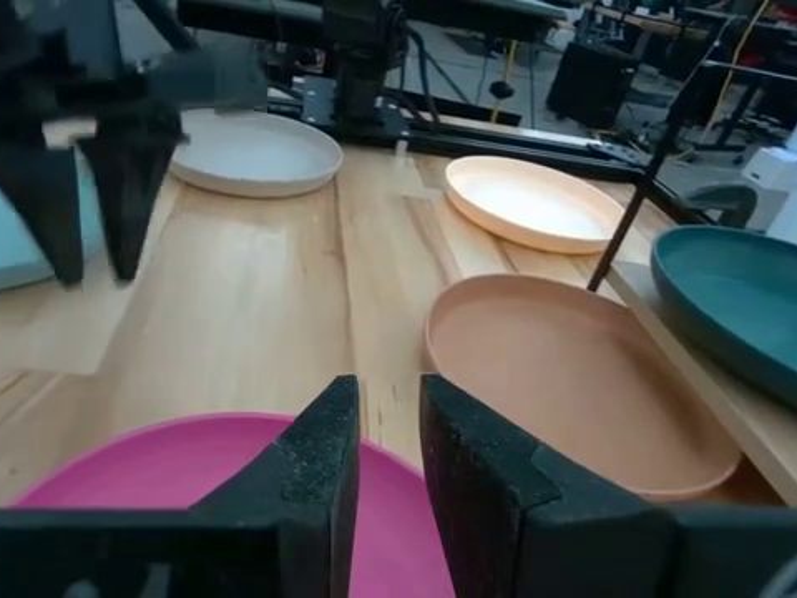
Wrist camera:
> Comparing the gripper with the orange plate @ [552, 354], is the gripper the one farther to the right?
No.
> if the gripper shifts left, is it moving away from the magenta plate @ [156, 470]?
No.
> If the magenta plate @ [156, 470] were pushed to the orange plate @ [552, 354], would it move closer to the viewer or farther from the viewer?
farther
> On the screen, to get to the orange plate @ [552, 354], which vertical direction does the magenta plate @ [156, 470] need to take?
up
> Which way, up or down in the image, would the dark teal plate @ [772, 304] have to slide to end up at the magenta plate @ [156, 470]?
down
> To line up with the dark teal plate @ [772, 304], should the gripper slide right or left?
right
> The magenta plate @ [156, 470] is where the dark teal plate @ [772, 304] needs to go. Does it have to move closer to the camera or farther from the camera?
closer
